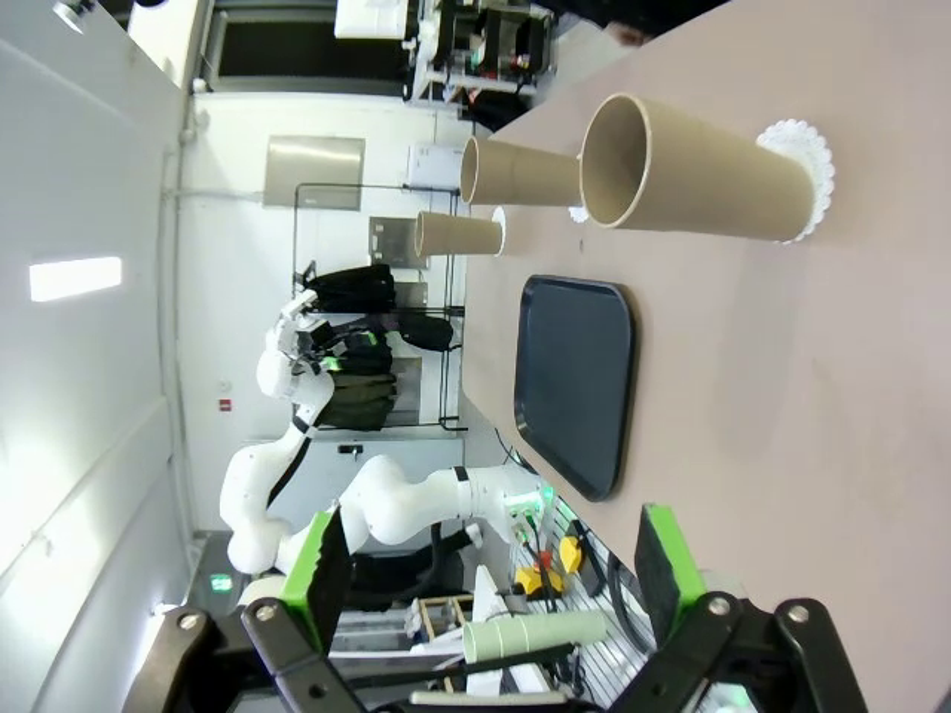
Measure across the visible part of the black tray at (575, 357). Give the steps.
Actual size ≈ 26.4 cm
Edges: (567, 478), (582, 281)
Size in pixels = √((582 − 567)² + (478 − 281)²) = 198 px
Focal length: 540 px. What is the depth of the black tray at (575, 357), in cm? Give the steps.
Distance from the camera = focal length × actual size / size in pixels = 540 × 26.4 / 198 = 72.0 cm
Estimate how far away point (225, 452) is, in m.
4.41
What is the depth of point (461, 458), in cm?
469.0
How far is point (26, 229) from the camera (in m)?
1.76
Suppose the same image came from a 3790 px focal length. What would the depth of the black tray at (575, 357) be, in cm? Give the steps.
Distance from the camera = focal length × actual size / size in pixels = 3790 × 26.4 / 198 = 505.3 cm
